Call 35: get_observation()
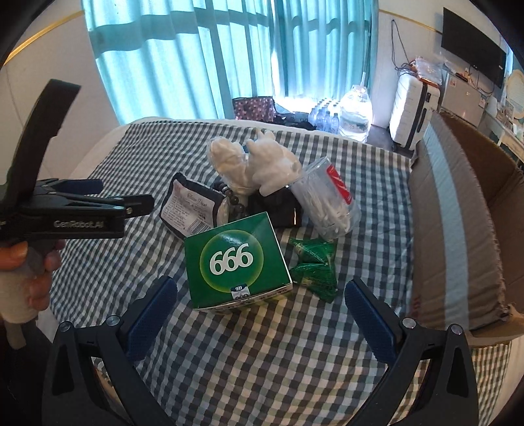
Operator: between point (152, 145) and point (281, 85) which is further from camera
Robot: point (281, 85)
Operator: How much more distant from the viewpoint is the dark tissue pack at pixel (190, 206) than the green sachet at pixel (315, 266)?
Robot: about 2.6 inches
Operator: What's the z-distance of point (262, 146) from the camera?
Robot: about 8.6 inches
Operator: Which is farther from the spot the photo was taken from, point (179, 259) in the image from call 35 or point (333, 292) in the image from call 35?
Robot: point (179, 259) in the image from call 35
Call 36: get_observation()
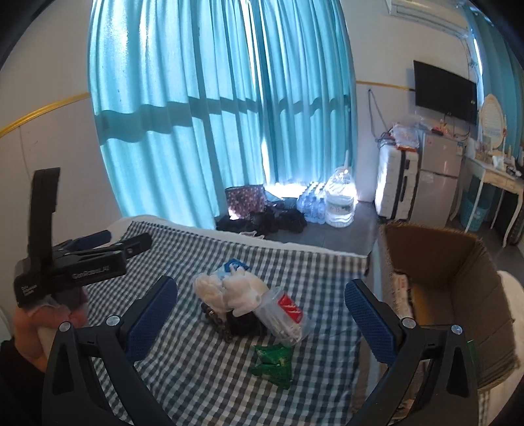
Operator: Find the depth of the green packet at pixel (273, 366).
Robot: about 9.5 inches
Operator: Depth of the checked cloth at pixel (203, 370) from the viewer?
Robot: about 10.0 inches
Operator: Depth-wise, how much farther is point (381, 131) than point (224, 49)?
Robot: about 11.1 inches
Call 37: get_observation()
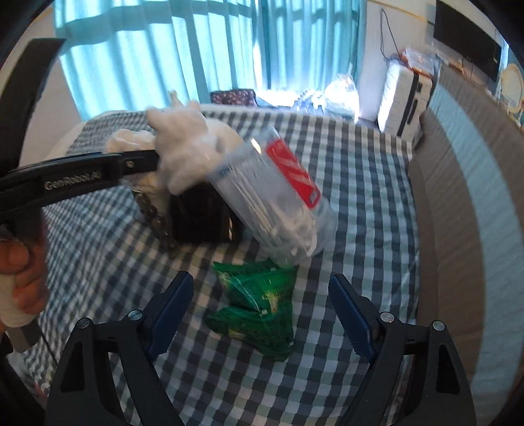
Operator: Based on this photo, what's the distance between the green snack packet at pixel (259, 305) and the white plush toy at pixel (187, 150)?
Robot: about 4.3 inches
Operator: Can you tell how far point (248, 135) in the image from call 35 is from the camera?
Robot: about 15.1 inches
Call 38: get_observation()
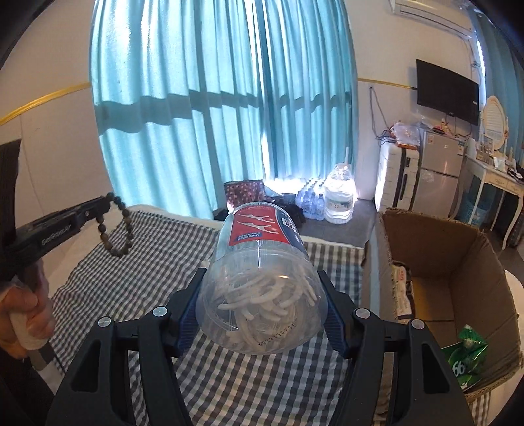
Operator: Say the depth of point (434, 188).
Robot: about 43.9 inches
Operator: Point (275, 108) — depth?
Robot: about 68.9 inches
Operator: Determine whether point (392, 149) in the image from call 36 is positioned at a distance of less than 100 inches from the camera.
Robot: yes
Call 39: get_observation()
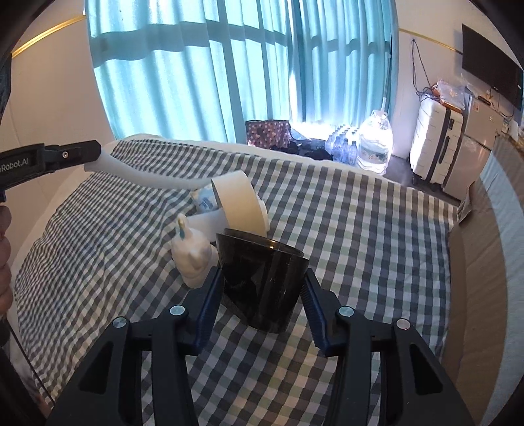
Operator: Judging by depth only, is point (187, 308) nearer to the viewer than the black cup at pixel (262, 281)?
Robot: yes
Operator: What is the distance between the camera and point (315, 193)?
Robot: about 9.5 inches
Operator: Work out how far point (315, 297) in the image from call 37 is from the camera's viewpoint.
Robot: about 5.6 inches
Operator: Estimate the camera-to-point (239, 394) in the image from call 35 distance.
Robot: about 6.0 inches
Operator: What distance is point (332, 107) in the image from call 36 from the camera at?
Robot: about 61.9 inches
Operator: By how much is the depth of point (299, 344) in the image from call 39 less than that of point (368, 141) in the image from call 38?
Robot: 54.9 inches
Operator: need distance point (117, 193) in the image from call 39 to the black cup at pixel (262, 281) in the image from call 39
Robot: about 14.3 inches
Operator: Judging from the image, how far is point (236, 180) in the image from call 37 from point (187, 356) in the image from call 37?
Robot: about 5.4 inches
